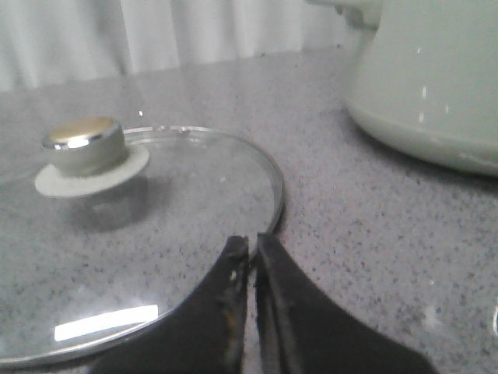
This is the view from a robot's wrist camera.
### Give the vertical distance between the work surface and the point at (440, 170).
0 millimeters.

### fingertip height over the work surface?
63 millimeters.

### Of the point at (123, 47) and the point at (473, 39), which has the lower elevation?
The point at (123, 47).

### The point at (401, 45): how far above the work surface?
89 millimeters.

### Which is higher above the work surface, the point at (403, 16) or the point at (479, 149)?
The point at (403, 16).

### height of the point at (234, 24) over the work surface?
50 millimeters.

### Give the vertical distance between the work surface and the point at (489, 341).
0 millimeters.

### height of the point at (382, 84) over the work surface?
62 millimeters.

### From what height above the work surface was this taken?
149 millimeters.

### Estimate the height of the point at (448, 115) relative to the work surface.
52 millimeters.

